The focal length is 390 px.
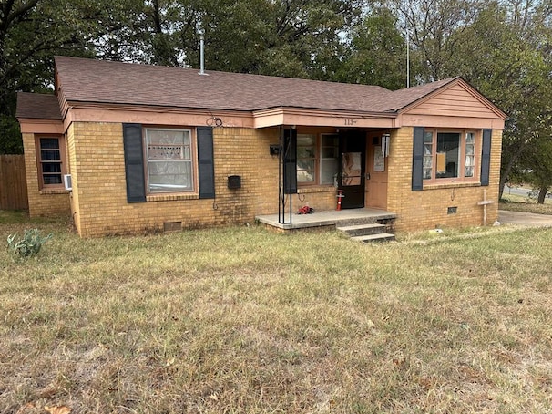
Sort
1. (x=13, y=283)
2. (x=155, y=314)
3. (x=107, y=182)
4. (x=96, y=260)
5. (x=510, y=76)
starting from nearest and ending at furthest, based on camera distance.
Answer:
(x=155, y=314)
(x=13, y=283)
(x=96, y=260)
(x=107, y=182)
(x=510, y=76)

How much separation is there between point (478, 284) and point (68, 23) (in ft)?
47.1

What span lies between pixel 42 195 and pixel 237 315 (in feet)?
31.2

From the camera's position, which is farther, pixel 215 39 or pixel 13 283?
pixel 215 39

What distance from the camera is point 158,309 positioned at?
4.08 m

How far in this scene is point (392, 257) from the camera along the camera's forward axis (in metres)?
6.48

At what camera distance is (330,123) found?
8.81m

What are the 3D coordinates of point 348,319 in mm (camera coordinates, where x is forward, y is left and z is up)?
(3929, -719, -1119)

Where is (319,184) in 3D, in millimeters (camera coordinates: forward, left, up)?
(10202, -1115, 576)

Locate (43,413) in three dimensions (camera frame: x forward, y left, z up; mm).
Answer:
(2484, 1484, -1315)

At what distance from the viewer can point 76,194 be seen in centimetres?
805

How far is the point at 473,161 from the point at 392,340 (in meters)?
8.64

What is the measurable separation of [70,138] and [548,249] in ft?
31.1

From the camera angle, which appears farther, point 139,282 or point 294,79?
point 294,79

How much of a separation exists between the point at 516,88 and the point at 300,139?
10451 millimetres

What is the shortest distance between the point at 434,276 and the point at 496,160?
23.1 ft

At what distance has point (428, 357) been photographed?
3.26 m

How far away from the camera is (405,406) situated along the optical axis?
2655mm

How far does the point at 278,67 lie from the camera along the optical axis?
17.1 m

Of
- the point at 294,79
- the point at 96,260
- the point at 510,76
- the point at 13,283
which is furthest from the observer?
the point at 510,76

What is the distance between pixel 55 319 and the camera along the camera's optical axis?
3.82m

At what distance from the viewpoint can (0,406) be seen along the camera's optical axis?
8.29 ft

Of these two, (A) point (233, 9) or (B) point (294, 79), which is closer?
(B) point (294, 79)
